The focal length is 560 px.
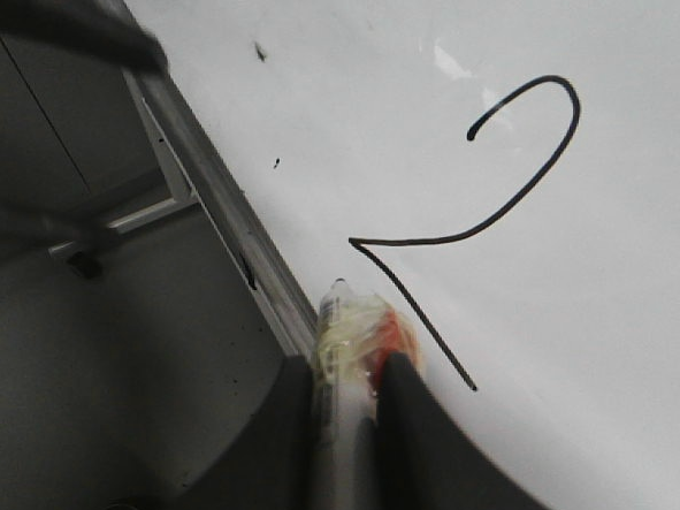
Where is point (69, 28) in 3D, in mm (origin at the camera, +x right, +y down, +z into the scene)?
(-75, -63, 158)

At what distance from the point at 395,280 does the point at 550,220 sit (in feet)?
0.241

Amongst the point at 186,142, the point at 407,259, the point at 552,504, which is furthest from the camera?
the point at 186,142

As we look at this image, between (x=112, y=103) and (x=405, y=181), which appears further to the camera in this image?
(x=112, y=103)

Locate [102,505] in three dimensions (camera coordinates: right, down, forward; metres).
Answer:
(-0.441, 0.467, 1.079)

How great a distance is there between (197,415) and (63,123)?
2.010ft

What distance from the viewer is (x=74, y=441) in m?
1.131

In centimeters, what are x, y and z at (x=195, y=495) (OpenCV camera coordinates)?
(-1.7, 2.9, 6.9)

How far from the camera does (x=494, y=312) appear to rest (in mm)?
228

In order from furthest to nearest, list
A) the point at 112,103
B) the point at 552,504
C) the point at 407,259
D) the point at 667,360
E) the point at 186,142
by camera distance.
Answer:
1. the point at 112,103
2. the point at 186,142
3. the point at 407,259
4. the point at 552,504
5. the point at 667,360

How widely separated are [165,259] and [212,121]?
103.5cm

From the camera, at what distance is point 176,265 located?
1.314 meters

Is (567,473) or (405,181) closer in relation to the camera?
(567,473)

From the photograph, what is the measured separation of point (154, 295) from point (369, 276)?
1102 millimetres

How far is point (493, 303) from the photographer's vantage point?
0.748ft

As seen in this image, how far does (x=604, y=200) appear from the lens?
0.203 m

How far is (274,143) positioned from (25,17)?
0.536ft

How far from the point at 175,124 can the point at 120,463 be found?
0.952 meters

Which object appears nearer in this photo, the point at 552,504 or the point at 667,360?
the point at 667,360

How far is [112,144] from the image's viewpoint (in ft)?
3.739

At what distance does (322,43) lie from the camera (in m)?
0.293

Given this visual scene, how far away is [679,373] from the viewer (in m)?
0.187

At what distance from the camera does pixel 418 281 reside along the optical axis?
25.0 centimetres
